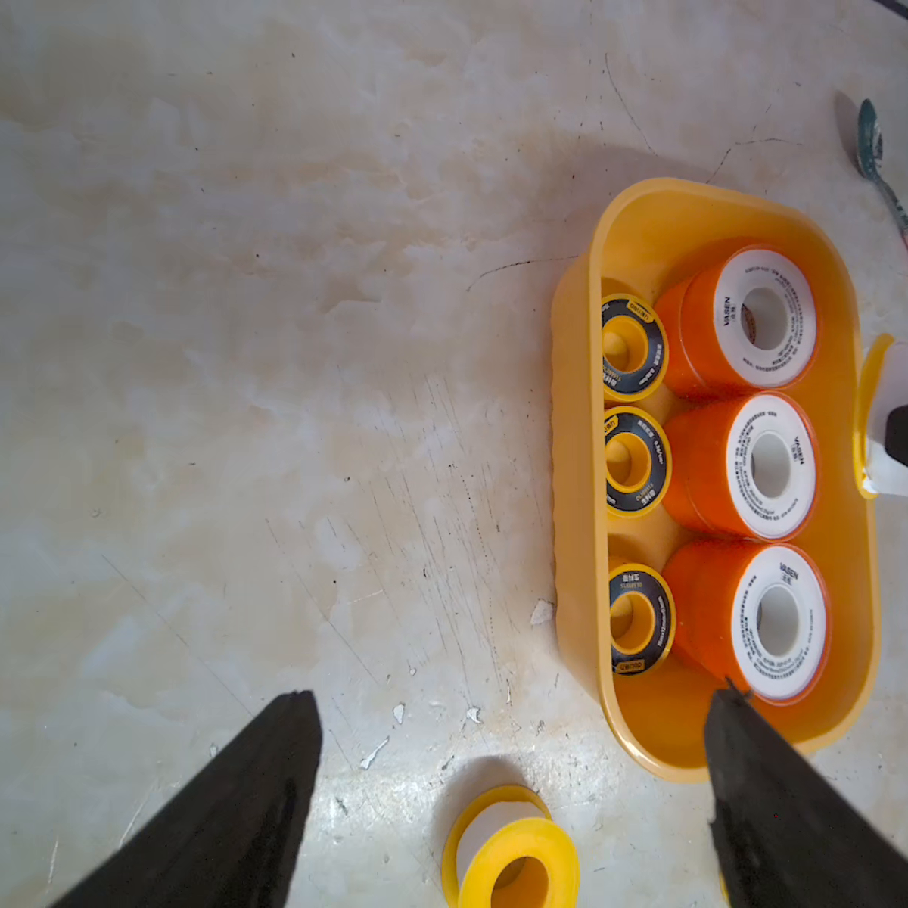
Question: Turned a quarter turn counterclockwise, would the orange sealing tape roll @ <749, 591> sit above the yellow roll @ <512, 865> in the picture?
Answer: Yes.

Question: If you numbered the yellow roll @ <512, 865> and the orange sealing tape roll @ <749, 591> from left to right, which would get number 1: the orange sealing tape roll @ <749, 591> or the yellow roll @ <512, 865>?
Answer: The yellow roll.

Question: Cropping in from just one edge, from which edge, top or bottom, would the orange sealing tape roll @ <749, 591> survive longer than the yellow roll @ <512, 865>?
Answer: Bottom.

